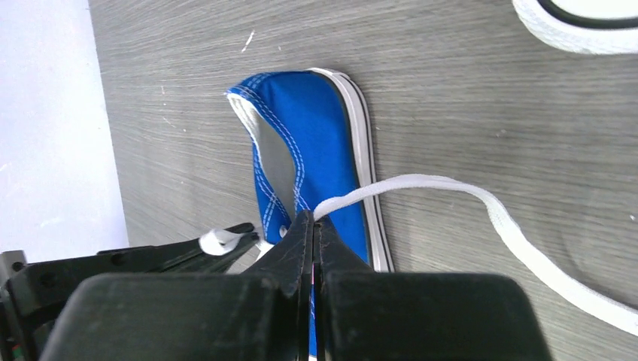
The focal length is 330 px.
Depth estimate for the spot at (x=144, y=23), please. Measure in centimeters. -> About 40.7 centimeters.
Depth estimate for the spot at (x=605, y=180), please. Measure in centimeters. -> About 14.1 centimeters.
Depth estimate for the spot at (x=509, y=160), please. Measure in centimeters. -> About 16.5 centimeters.
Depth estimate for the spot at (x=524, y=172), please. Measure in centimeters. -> About 16.1 centimeters.
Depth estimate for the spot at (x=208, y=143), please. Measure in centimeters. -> About 35.9 centimeters.
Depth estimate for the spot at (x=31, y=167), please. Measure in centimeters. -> About 56.9 centimeters.
